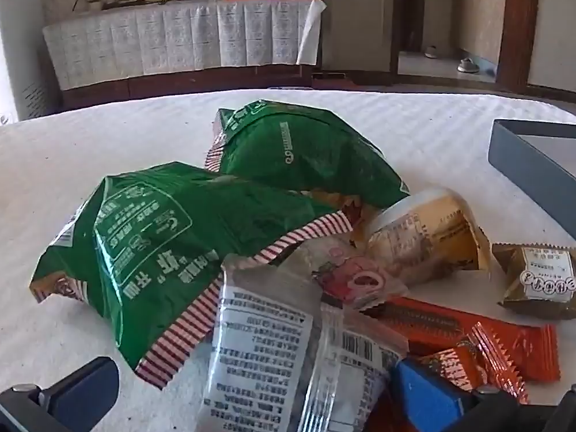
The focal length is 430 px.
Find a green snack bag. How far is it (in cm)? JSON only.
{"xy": [141, 252], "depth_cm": 15.4}
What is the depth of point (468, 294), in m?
0.22
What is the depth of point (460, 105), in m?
0.49
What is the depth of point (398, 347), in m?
0.14
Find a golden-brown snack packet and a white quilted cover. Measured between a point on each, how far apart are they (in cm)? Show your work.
Golden-brown snack packet: at (425, 237), depth ~ 20.1 cm
White quilted cover: at (199, 34), depth ~ 163.4 cm
Gap in the image plane ~ 100.1 cm
Depth gap = 163.4 - 20.1 = 143.3 cm
Distance = sqrt(gap in the image plane**2 + depth gap**2) = sqrt(100.1**2 + 143.3**2) = 174.8 cm
